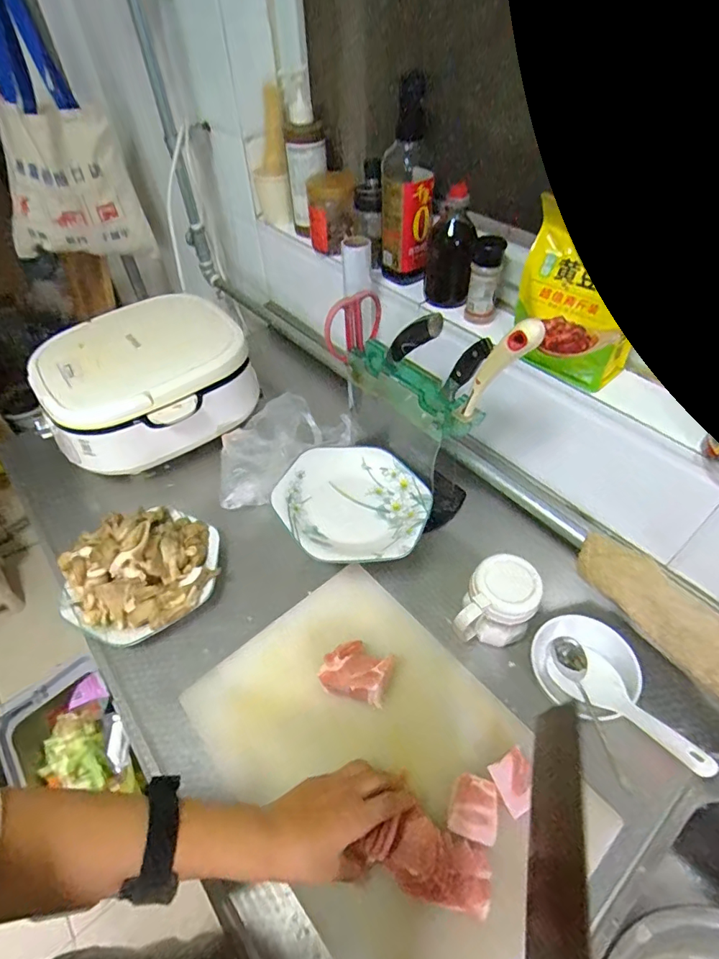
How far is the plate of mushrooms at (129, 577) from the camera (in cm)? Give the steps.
Edges: (58, 567), (219, 567)
Real span ≈ 21.3 cm
Span in the image = 219 - 58 = 161 px
Focal length ≈ 480 px
Depth = focal length · real span / span in the image = 480 · 21.3 / 161 = 63.5 cm
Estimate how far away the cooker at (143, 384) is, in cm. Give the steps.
Edges: (45, 422), (247, 340)
Real span ≈ 36.5 cm
Span in the image = √((247 - 45)² + (422 - 340)²) = 218 px
Depth = focal length · real span / span in the image = 480 · 36.5 / 218 = 80.4 cm
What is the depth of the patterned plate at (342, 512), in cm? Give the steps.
Edges: (271, 502), (432, 502)
Real span ≈ 21.9 cm
Span in the image = 432 - 271 = 161 px
Depth = focal length · real span / span in the image = 480 · 21.9 / 161 = 65.3 cm
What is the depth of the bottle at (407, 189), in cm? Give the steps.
Edges: (409, 70), (408, 283)
Real span ≈ 29.3 cm
Span in the image = √((409 - 408)² + (283 - 70)²) = 213 px
Depth = focal length · real span / span in the image = 480 · 29.3 / 213 = 66.0 cm
